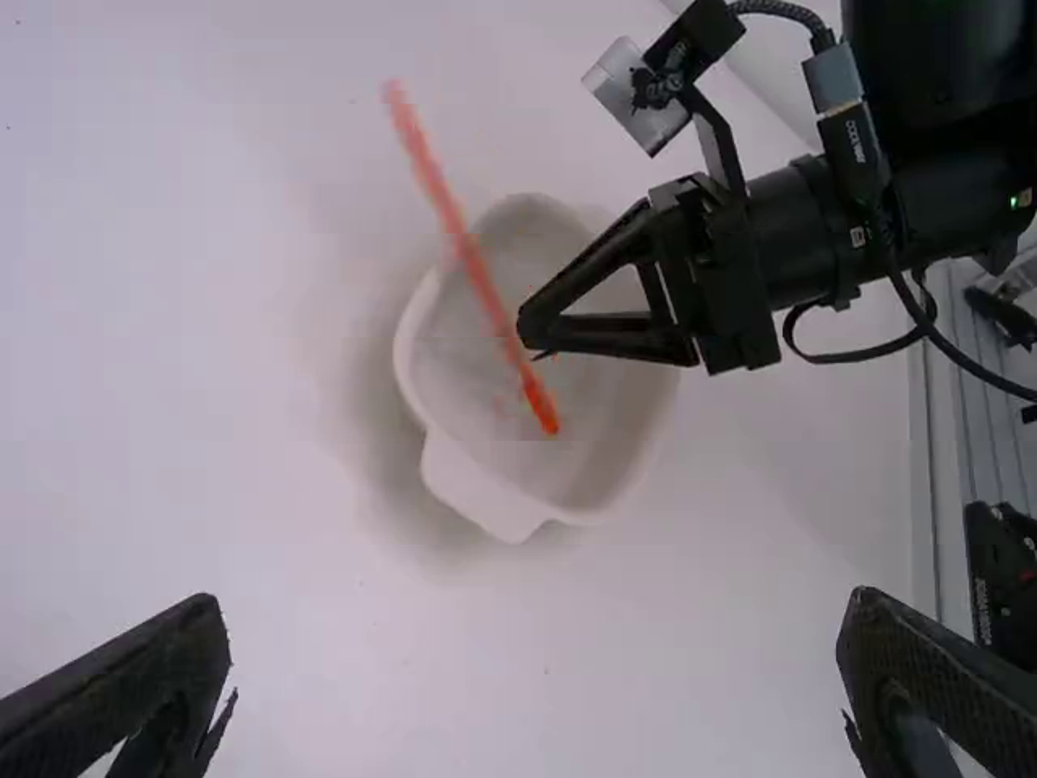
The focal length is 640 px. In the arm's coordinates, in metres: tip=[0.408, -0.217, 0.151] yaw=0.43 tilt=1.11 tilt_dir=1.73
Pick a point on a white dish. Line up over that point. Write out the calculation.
White dish: at (613, 414)
Going straight down, the gripper lands at: (300, 734)
Offset right in the image: about 0.145 m
Offset up in the image: about 0.174 m
Image right, in the arm's axes = (cos(yaw), sin(yaw)) = (cos(0.43), sin(0.43)) = (0.909, 0.417)
Image up, in the arm's axes = (-sin(yaw), cos(yaw)) = (-0.417, 0.909)
Move = offset right * image right + offset up * image up = 0.145 * (0.909, 0.417) + 0.174 * (-0.417, 0.909) = (0.059, 0.219) m
Goal = tip + move = (0.408, -0.217) + (0.059, 0.219) = (0.467, 0.002) m
Length of the move = sqrt(0.059^2 + 0.219^2) = 0.227 m
Already lined up (within 0.02 m)? 0.227 >= 0.02, so no
